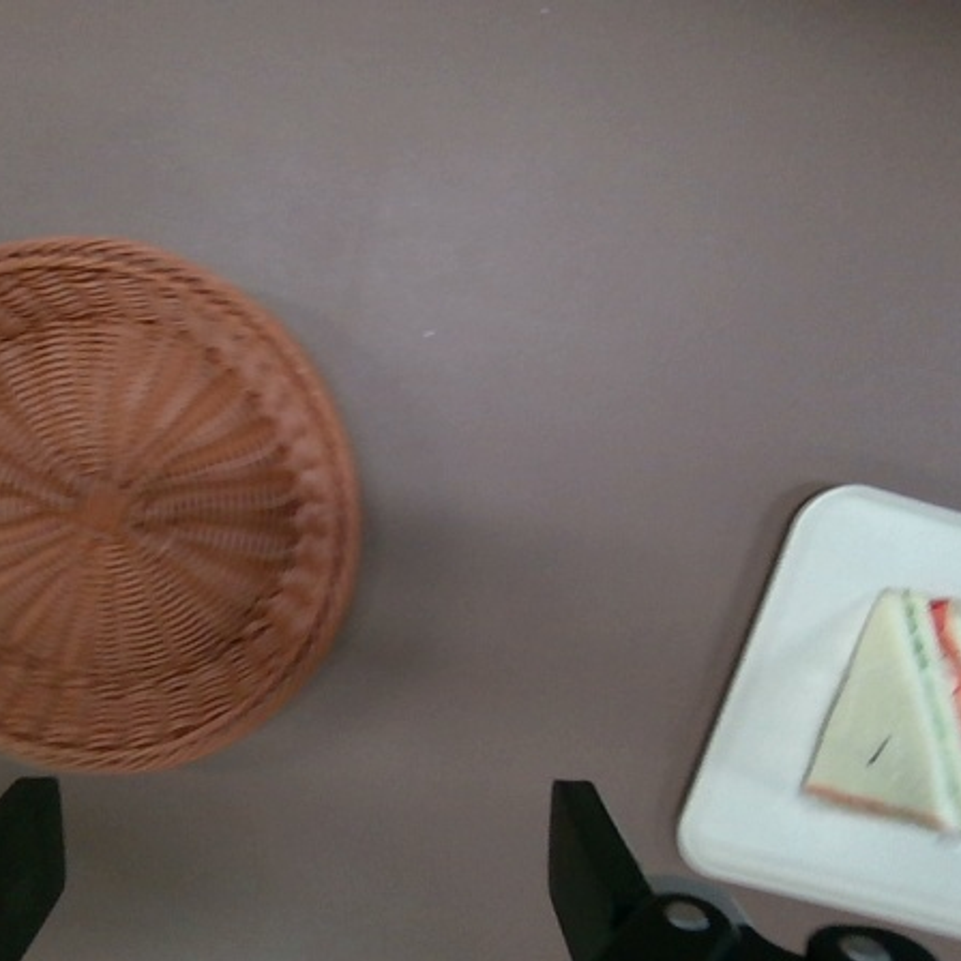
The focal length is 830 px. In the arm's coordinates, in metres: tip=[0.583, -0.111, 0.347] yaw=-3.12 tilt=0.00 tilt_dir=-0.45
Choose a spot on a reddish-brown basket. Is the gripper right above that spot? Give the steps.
Reddish-brown basket: pixel (91, 494)
Going straight down, the gripper lands at: (350, 535)
Offset right in the picture ≈ -0.154 m
Offset up in the picture ≈ 0.018 m
Picture right, in the arm's axes = (cos(yaw), sin(yaw)) = (cos(-3.12), sin(-3.12)) = (-1.000, -0.022)
Picture up, in the arm's axes = (-sin(yaw), cos(yaw)) = (0.022, -1.000)
Move = offset right * picture right + offset up * picture up = -0.154 * (-1.000, -0.022) + 0.018 * (0.022, -1.000) = (0.154, -0.015) m
Target = tip + move = (0.583, -0.111) + (0.154, -0.015) = (0.737, -0.126) m
Distance to move = sqrt(0.154^2 + (-0.015)^2) = 0.155 m
Lined up (within 0.02 m)? 0.155 >= 0.02, so no
